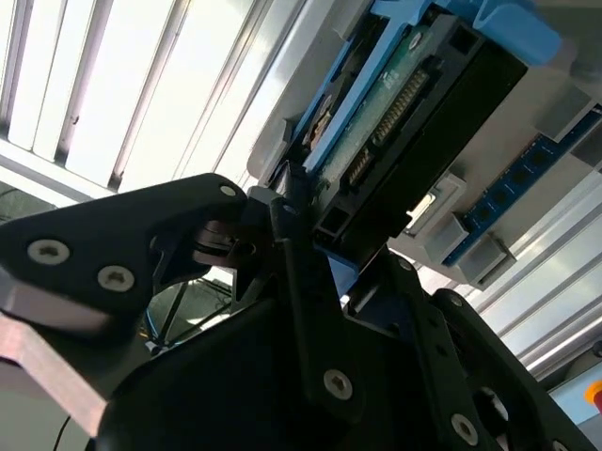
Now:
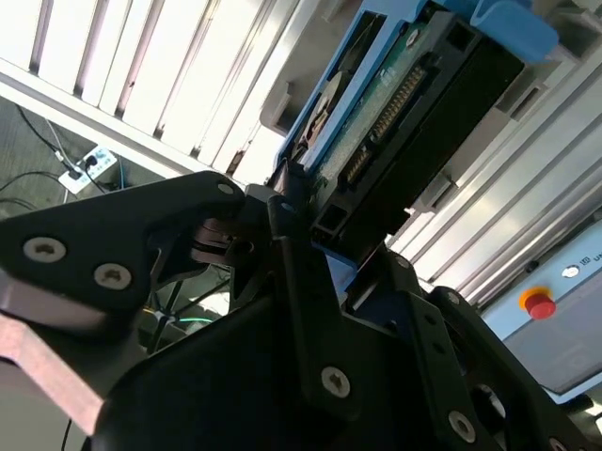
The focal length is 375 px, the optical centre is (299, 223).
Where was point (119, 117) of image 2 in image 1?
[62, 164]
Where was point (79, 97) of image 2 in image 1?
[5, 138]
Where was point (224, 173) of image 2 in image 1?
hidden
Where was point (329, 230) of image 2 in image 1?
moved
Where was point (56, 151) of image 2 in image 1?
hidden
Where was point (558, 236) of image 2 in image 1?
out of view
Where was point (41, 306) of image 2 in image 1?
on the gripper
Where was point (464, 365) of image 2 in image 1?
on the gripper
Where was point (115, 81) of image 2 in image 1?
[51, 116]
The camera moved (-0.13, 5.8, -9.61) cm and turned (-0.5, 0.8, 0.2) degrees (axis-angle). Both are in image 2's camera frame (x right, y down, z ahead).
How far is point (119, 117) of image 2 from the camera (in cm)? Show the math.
Match in image 1: (62, 164)
Lens distortion: small
Corrected for the turn = (62, 164) rotated by (0.5, -0.8, -0.2) degrees = (54, 161)
Disparity in x = 54 − 119 = -65 px
Pixels from centre = 54 − 299 = -245 px
Depth = (focal length × move right − pixels from centre × move ahead) ÷ disparity = (375 × (-0.13) − (-245) × (-9.61)) ÷ (-65) = (-48.75 − 2354.45) ÷ (-65) = -2403.2 ÷ (-65) = 37.0 cm
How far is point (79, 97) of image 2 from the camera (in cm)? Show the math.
Match in image 1: (5, 138)
Lens distortion: small
Corrected for the turn = (5, 138) rotated by (0.5, -0.8, -0.2) degrees = (-4, 135)
Disparity in x = -4 − 79 = -83 px
Pixels from centre = -4 − 299 = -303 px
Depth = (focal length × move right − pixels from centre × move ahead) ÷ disparity = (375 × (-0.13) − (-303) × (-9.61)) ÷ (-83) = (-48.75 − 2911.83) ÷ (-83) = -2960.58 ÷ (-83) = 35.7 cm
